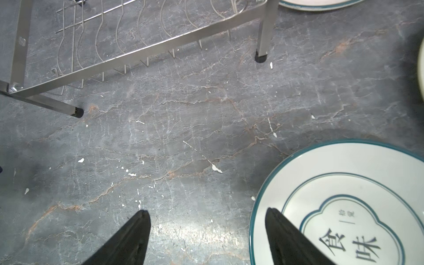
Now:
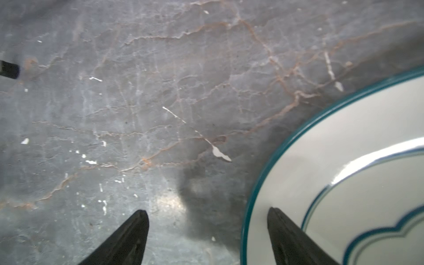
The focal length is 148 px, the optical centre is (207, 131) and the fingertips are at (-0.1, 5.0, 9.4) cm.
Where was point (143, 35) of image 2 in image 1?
[173, 100]
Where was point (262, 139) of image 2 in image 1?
[239, 160]
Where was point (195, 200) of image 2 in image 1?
[201, 197]
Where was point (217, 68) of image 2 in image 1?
[215, 121]
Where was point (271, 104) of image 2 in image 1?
[243, 142]
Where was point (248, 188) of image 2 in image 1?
[232, 188]
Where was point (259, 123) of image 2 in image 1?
[237, 152]
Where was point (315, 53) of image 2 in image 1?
[263, 118]
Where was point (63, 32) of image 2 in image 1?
[120, 92]
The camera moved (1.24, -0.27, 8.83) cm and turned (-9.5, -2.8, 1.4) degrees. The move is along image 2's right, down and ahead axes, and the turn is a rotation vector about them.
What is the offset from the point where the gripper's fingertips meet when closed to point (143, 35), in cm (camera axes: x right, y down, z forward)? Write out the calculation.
In image 1: (173, 100)
Lens distortion: small
Without the rotation = (173, 100) rotated by (9.5, 2.8, -1.4) degrees = (178, 74)
Shift in y = 74 - 35 = 39 px
Pixels from centre = 74 - 131 = -57 px
Depth = (focal length × move down - pixels from centre × move ahead) / shift = (148 × (-0.27) - (-57) × 8.83) / 39 = (-39.96 - (-503.31)) / 39 = 463.35 / 39 = 11.9 cm
Right of the camera ≈ -5.1 cm
Down from the camera ≈ -7.2 cm
From the fingertips = (right, down, depth) - fingertips = (-5.1, -7.2, 11.9) - (-0.1, 5.0, 9.4) = (-5.0, -12.2, 2.5) cm
Is that point where the fingertips would close? no
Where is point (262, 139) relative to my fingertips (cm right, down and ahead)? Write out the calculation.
In image 1: (239, 160)
Lens distortion: small
Without the rotation = (239, 160) rotated by (9.5, 2.8, -1.4) degrees = (246, 134)
Shift in x = 246 - 262 = -16 px
Pixels from centre = 246 - 207 = 39 px
Depth = (focal length × move right - pixels from centre × move ahead) / shift = (148 × 1.24 - 39 × 8.83) / (-16) = (183.52 - 344.37) / (-16) = -160.85 / (-16) = 10.1 cm
Right of the camera = (x - centre x) × depth / focal length = (262 - 207) × 10.1 / 148 = 3.8 cm
Down from the camera = (y - centre y) × depth / focal length = (139 - 131) × 10.1 / 148 = 0.5 cm
From the fingertips = (right, down, depth) - fingertips = (3.8, 0.5, 10.1) - (-0.1, 5.0, 9.4) = (3.9, -4.5, 0.7) cm
Is that point where the fingertips would close? no
